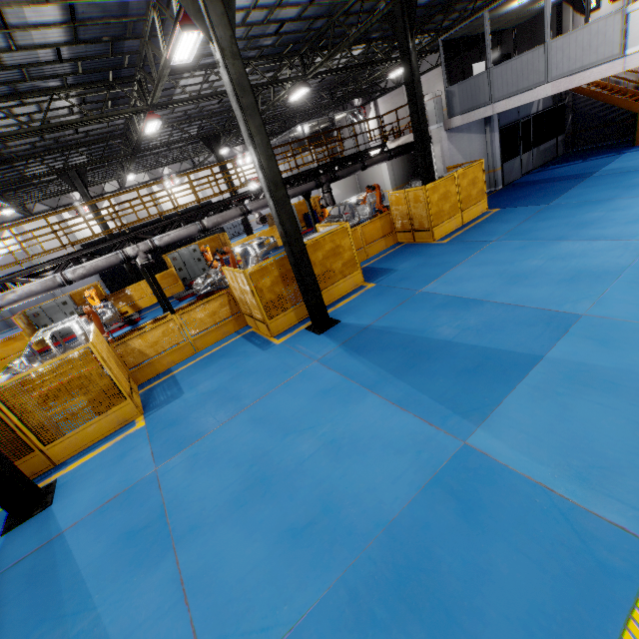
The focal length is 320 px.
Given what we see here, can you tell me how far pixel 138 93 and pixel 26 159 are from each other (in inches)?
337

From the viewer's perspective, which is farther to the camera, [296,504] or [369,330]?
[369,330]

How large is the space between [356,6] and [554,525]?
1749 centimetres

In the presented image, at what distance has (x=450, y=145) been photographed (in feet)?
51.2

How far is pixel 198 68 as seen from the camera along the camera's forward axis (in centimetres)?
1304

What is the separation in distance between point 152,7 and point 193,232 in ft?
21.0

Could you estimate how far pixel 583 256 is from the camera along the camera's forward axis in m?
8.36

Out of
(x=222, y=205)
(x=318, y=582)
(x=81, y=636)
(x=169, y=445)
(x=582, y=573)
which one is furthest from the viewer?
(x=222, y=205)

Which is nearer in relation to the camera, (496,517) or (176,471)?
(496,517)

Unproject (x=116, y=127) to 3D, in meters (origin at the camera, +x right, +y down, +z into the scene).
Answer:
(-10.68, -10.10, 16.80)

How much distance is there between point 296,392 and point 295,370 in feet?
2.90

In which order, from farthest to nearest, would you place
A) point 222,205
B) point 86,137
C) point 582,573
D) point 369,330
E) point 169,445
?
point 86,137 > point 222,205 > point 369,330 > point 169,445 > point 582,573

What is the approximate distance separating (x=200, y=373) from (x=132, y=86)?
1209 centimetres

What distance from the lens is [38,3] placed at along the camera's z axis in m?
7.09

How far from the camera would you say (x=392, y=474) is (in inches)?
180

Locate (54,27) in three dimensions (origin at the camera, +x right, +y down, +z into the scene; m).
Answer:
(-6.61, -7.28, 7.96)

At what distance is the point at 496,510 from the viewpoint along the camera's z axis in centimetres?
375

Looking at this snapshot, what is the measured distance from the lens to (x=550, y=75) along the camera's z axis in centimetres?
1119

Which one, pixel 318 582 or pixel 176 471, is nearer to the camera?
pixel 318 582

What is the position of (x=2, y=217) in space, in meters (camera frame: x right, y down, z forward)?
(-26.65, -8.60, 26.86)

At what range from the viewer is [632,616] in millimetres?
2719

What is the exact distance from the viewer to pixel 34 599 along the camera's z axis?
4598 millimetres

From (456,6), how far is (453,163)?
27.8 ft
